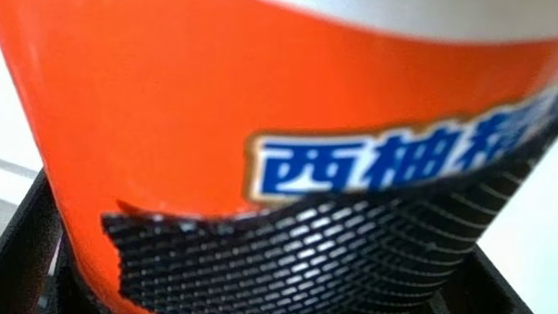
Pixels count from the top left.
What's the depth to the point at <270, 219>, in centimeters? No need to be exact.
6 cm
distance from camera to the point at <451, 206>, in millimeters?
65 mm
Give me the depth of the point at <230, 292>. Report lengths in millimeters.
69 mm
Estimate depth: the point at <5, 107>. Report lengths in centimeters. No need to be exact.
46 cm
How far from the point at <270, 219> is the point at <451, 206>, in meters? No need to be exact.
0.02 m
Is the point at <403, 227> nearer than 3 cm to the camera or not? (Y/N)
N
